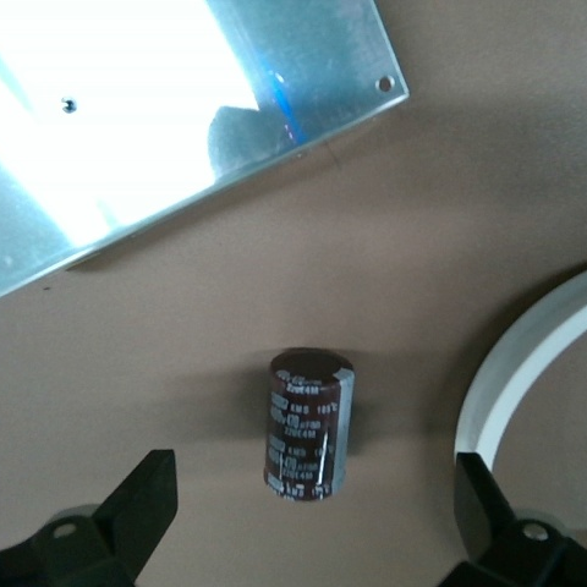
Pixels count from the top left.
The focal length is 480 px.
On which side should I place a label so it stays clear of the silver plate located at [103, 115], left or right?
right
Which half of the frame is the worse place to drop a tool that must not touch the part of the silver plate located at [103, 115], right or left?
left
